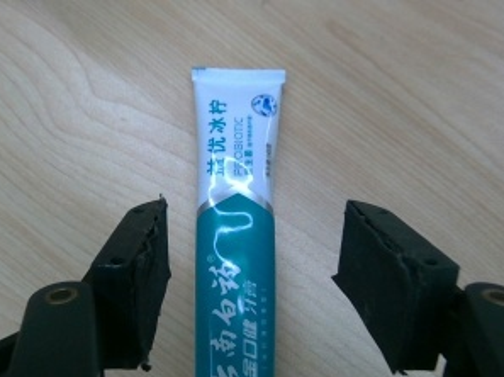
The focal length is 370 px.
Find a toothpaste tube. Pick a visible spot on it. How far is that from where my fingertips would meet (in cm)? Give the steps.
Where the fingertips would meet: at (252, 225), depth ≈ 11.2 cm
Toothpaste tube: at (238, 94), depth ≈ 17.3 cm
Ahead = object depth - fingertip depth = 17.3 - 11.2 = 6.1 cm
Right of the fingertips ≈ -0.2 cm
Down from the fingertips ≈ -5.8 cm
Total distance = √(ahead² + right² + down²) = √(6.1² + (-0.2)² + (-5.8)²) = 8.4 cm
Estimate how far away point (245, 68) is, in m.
0.191
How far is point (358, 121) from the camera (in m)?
0.186
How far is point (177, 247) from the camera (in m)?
0.173
